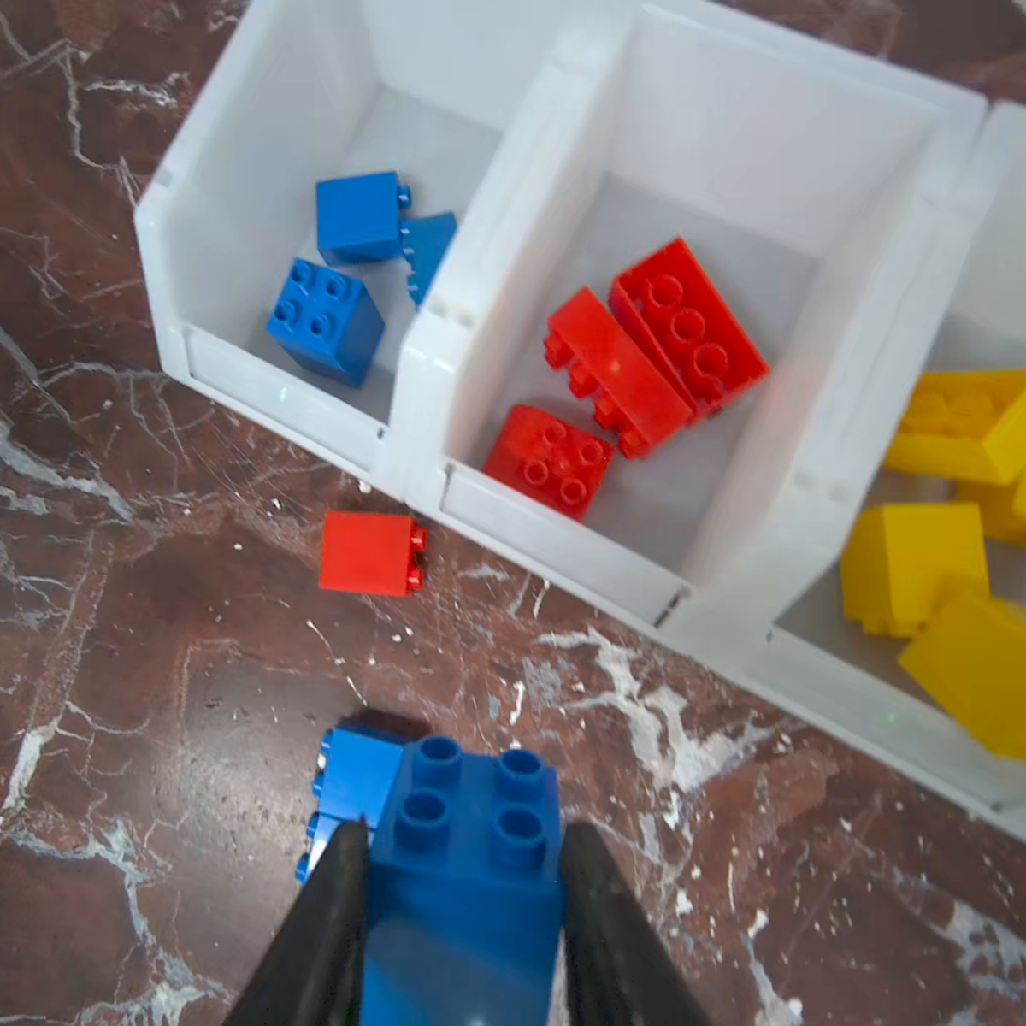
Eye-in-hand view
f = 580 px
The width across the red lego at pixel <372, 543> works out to 0.040 m.
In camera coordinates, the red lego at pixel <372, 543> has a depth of 0.246 m.
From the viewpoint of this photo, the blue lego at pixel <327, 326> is 0.231 m away.
